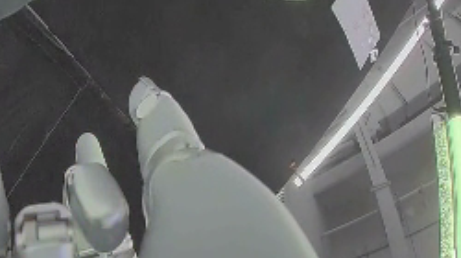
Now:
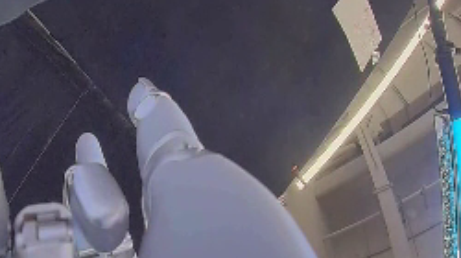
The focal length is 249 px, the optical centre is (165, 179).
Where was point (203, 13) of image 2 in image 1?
[202, 9]
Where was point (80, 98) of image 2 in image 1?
[78, 93]
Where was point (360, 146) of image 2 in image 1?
[358, 144]
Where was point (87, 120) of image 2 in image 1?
[85, 116]
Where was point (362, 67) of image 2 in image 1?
[360, 65]
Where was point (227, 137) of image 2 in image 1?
[226, 134]
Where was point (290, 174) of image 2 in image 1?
[288, 171]
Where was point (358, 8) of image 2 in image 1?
[357, 6]
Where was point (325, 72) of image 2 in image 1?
[323, 69]
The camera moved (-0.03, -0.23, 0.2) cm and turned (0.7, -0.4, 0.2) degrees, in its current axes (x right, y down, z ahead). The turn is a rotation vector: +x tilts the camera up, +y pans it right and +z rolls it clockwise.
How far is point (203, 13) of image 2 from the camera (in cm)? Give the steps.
Same point in image 1: (202, 9)
Lens distortion: too large to triangulate
Estimated depth ≈ 84.3 cm
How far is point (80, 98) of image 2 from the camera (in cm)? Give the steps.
Same point in image 1: (78, 93)
Lens distortion: too large to triangulate
Estimated depth ≈ 87.3 cm
